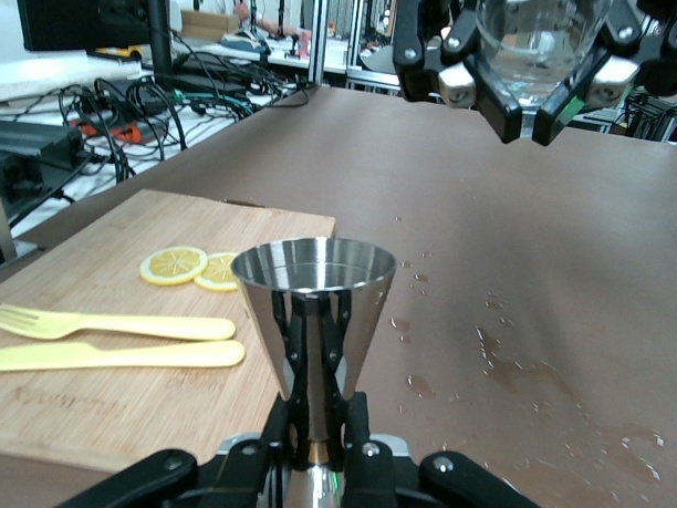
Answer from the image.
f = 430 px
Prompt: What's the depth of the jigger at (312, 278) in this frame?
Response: 138 millimetres

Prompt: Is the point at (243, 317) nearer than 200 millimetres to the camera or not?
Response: no

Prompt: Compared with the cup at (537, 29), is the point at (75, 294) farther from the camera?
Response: yes

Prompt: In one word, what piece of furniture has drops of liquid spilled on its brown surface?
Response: Table

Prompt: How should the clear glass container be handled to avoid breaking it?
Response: Grip it gently but securely by its sides, and don't squeeze too hard or drop it.

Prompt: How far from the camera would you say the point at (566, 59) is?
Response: 192 millimetres

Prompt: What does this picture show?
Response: Robot grippers hold a shiny metal jigger and a clear glass over a wet brown table, beside a wooden board with lemon slices and a yellow fork and knife.

